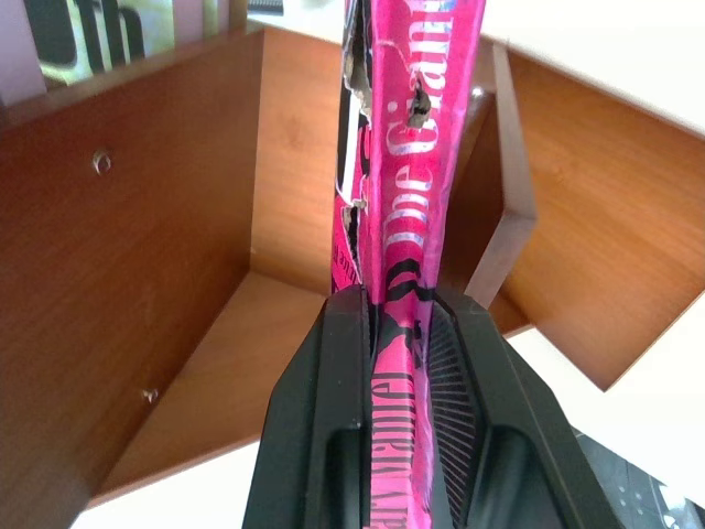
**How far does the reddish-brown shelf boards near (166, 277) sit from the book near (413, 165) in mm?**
170 millimeters.

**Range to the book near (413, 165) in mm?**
83 millimeters.

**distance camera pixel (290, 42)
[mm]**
233 millimeters.

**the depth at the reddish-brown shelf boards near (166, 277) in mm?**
215 millimeters.

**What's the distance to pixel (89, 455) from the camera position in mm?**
192 millimeters.

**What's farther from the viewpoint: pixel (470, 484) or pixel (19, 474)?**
Pixel (19, 474).

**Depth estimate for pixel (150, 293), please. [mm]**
205 millimeters.

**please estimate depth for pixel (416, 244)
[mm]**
85 millimeters.

